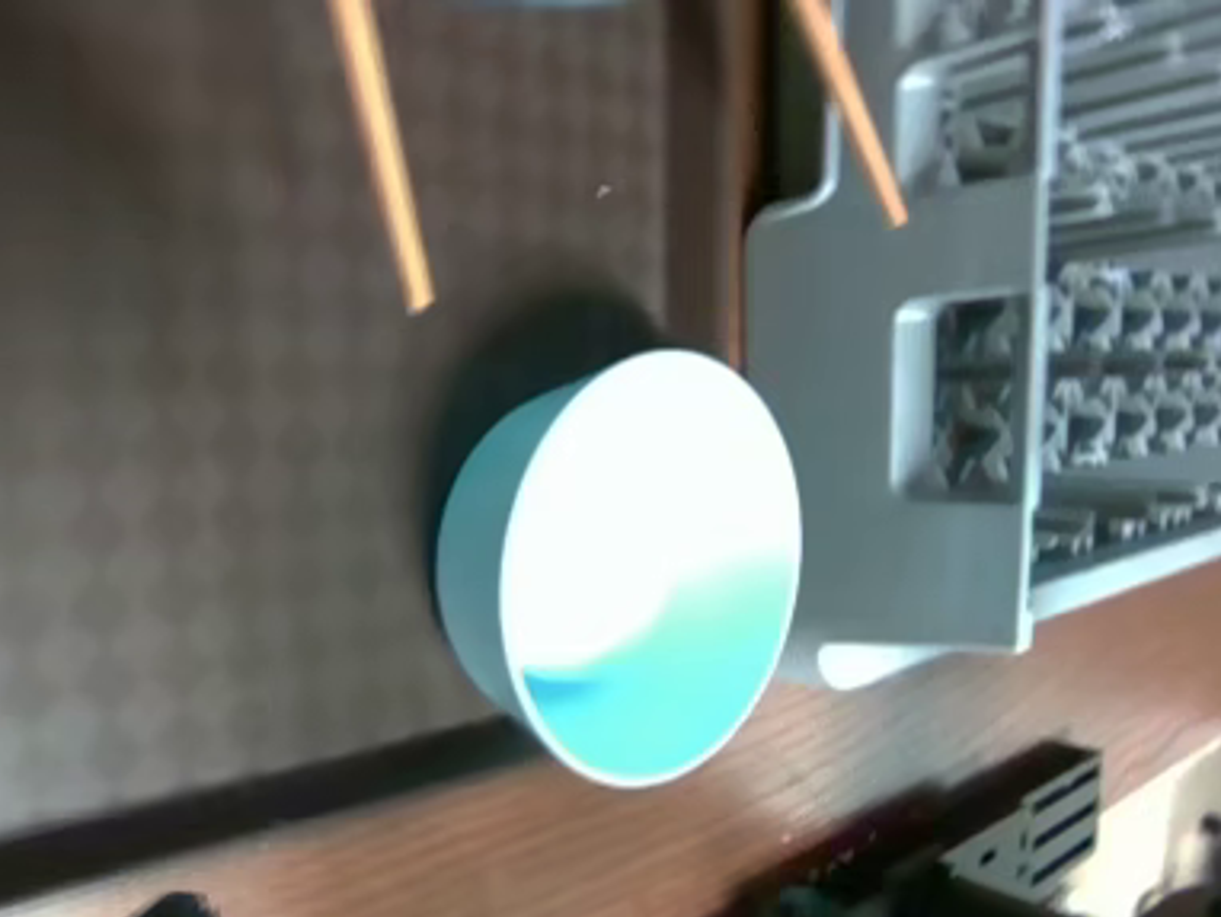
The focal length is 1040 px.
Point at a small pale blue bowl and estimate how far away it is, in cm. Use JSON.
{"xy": [618, 531], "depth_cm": 33.8}
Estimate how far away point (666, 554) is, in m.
0.340
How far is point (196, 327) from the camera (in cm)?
24.5
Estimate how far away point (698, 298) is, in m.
0.348
